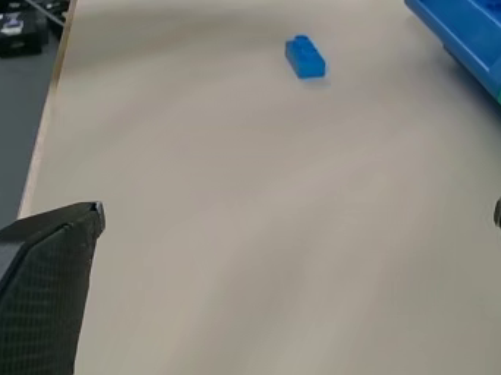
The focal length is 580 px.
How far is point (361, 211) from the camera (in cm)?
23.8
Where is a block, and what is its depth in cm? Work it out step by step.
Location: (305, 54)
Edges: (293, 36), (317, 80)
Size in the image = √((317 - 293)² + (80 - 36)²) = 50 px
Physical size ≈ 2.9 cm
Depth = focal length × physical size / size in the image = 580 × 2.9 / 50 = 33.6 cm
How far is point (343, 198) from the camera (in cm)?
24.5
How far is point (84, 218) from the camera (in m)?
0.093
